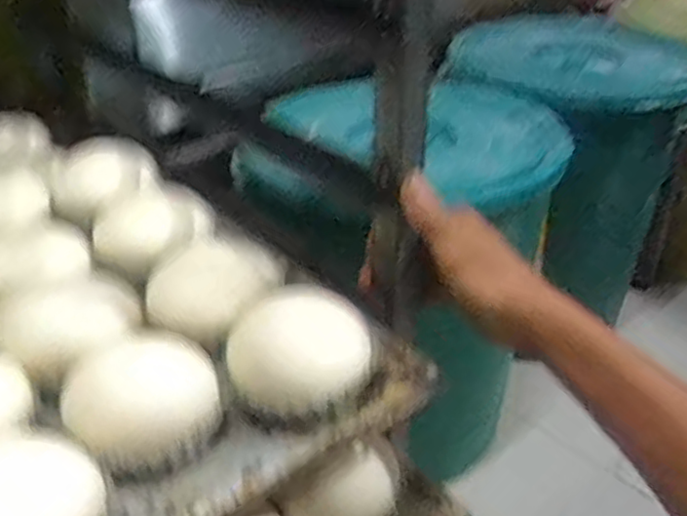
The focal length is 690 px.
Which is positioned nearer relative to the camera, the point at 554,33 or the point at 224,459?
the point at 224,459

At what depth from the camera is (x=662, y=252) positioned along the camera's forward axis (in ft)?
5.177

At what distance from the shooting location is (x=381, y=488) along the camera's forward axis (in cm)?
46.1

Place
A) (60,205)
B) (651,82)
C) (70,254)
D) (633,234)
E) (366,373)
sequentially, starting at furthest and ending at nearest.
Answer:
(633,234) → (651,82) → (60,205) → (70,254) → (366,373)

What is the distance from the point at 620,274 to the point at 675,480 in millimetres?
1304

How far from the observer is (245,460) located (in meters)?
0.401

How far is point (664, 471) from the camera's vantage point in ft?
1.310

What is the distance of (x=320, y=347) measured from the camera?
0.438m

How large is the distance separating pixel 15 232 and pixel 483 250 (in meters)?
0.369

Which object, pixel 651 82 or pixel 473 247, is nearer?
pixel 473 247

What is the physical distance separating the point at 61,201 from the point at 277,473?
1.174ft

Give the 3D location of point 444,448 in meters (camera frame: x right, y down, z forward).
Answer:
(0.184, 0.345, 1.216)

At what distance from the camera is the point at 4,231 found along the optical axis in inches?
22.08

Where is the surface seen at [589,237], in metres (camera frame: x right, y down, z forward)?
(0.566, -0.043, 1.593)

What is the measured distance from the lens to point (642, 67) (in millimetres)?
1245

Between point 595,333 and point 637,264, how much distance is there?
1.322 metres

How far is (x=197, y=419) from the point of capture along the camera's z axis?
0.404 m

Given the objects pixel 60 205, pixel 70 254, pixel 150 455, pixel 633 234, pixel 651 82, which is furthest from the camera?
pixel 633 234

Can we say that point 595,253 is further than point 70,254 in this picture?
Yes

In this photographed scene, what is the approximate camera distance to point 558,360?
427mm

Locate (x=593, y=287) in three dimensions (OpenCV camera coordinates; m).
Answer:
(0.608, 0.074, 1.667)

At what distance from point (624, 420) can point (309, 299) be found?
21.4cm

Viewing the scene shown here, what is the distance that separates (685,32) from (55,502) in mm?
1965
